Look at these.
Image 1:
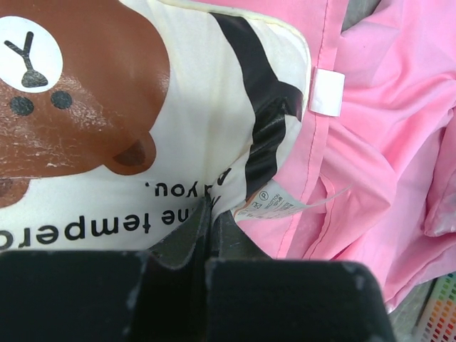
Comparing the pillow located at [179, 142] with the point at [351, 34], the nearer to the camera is the pillow located at [179, 142].
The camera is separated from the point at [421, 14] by 27.0 centimeters.
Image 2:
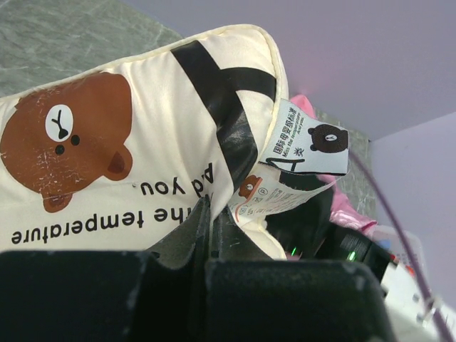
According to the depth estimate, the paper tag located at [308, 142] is 14.9 centimeters from the camera.
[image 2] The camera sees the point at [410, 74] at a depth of 67.5 centimeters.
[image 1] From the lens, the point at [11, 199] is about 12.1 centimeters away.
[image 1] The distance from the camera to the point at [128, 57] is 13.5 centimeters.
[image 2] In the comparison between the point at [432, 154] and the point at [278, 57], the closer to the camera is the point at [278, 57].
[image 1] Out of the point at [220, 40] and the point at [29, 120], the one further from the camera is the point at [220, 40].
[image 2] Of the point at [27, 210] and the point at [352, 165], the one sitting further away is the point at [352, 165].
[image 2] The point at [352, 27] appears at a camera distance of 56.6 centimeters.
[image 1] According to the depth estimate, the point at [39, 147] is 12.5 centimeters from the camera.
